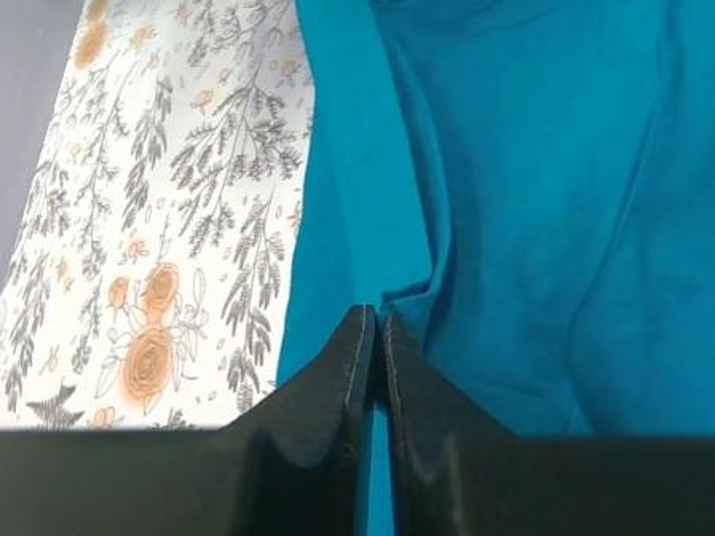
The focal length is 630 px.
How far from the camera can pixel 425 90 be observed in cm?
26.4

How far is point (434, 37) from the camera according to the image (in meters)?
0.274

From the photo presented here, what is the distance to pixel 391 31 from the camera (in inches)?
11.18

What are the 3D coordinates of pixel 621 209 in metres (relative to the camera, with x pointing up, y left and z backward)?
(0.019, -0.088, -0.204)

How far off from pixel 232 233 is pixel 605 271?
7.67 inches

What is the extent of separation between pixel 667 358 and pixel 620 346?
0.014m

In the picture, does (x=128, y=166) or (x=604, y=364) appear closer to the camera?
(x=604, y=364)

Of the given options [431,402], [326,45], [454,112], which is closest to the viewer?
[431,402]

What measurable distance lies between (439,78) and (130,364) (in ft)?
0.730

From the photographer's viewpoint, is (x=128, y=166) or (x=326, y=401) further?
(x=128, y=166)

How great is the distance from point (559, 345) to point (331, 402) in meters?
0.135

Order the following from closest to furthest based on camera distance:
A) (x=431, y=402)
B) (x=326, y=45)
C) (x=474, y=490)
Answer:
1. (x=474, y=490)
2. (x=431, y=402)
3. (x=326, y=45)

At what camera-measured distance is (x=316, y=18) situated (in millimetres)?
213

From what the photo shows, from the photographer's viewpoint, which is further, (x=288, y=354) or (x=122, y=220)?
(x=122, y=220)

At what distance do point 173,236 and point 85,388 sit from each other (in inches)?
3.93

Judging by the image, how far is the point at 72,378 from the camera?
0.373 m

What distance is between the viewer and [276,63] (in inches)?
13.81

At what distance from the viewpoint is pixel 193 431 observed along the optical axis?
35 millimetres

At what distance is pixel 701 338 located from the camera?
180 mm

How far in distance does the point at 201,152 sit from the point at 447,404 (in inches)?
12.17

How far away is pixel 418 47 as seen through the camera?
27.5 centimetres

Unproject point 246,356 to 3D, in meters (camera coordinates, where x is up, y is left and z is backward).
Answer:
(-0.041, 0.052, -0.297)

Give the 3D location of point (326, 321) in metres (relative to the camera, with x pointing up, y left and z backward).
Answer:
(-0.022, 0.013, -0.266)
